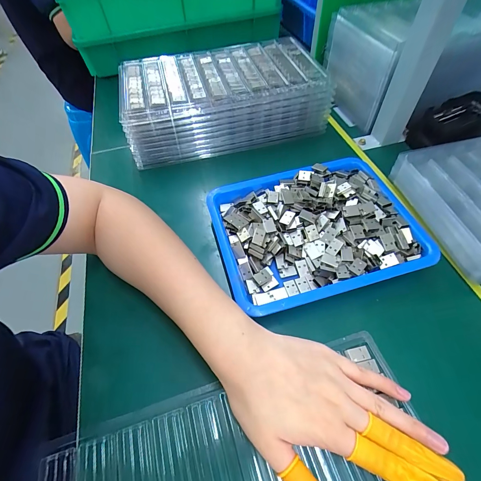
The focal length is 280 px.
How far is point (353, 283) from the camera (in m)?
0.299
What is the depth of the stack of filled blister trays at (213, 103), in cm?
45.2
